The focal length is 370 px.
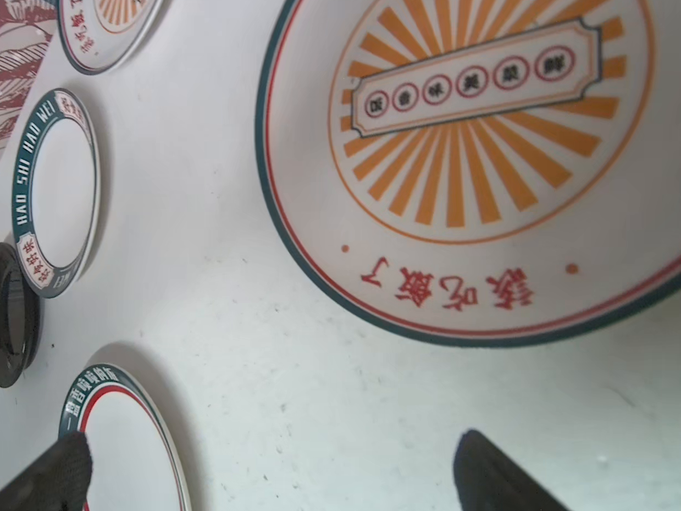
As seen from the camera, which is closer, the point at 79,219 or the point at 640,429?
the point at 640,429

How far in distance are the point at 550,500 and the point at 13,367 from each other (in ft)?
1.57

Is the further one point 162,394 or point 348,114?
point 162,394

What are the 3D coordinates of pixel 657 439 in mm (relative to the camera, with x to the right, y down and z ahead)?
(95, 53, 138)

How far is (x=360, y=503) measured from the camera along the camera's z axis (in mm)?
183

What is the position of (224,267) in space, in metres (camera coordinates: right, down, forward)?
(-0.073, 0.007, 0.220)

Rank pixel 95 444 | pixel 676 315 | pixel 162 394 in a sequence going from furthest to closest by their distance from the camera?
pixel 95 444
pixel 162 394
pixel 676 315

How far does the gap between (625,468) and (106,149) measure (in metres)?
0.35

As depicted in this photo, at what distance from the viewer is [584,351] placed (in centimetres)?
14.5

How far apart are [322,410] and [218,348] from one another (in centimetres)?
7.6

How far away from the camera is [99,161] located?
261 millimetres

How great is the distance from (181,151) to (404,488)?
0.22 metres

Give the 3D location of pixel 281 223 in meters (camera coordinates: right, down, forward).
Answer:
(-0.030, -0.015, 0.181)

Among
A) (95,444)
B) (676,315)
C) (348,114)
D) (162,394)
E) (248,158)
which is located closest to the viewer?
(676,315)

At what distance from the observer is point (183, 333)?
0.24 meters

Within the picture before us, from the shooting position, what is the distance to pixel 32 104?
354mm

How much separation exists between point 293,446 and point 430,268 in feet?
0.38

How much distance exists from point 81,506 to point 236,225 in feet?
0.50

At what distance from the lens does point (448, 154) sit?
0.524 feet

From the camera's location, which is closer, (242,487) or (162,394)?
(242,487)

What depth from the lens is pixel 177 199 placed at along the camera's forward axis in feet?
0.79

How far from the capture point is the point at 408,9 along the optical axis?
0.17 meters

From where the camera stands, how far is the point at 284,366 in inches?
7.92
